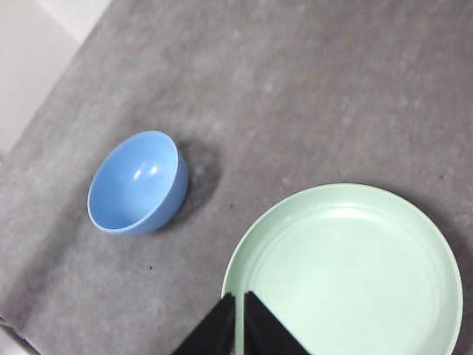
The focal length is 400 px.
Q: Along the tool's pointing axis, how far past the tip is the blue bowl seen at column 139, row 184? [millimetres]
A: ~398 mm
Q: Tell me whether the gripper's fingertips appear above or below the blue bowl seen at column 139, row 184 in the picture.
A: Below
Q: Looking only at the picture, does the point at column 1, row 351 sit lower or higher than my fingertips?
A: Lower
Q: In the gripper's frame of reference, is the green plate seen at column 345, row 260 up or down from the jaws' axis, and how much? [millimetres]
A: Down 99 mm
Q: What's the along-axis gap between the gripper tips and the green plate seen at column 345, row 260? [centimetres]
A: ~21 cm
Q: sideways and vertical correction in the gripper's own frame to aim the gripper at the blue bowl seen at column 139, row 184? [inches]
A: Left 5 in and down 3 in
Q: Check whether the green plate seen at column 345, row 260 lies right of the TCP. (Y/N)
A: Y
